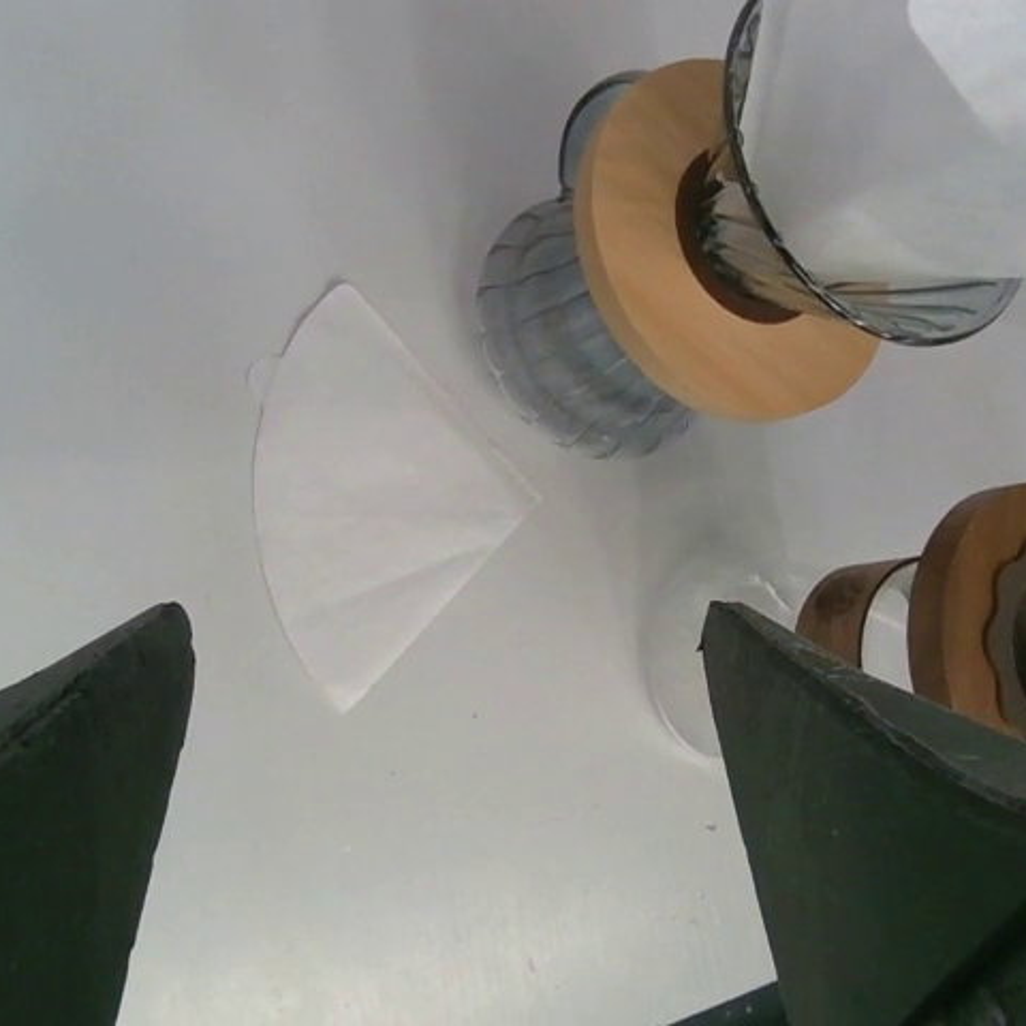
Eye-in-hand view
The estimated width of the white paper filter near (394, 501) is 10 cm.
